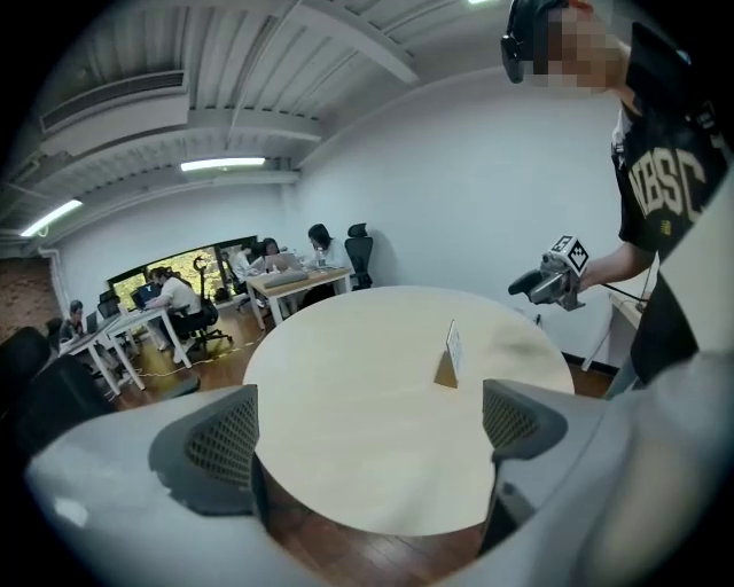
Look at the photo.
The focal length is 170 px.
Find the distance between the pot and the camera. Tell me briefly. I'd need a view that shows the pot, and this one doesn't.
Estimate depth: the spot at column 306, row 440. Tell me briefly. About 24 centimetres.
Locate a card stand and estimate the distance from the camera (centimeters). column 452, row 354, 31 centimetres
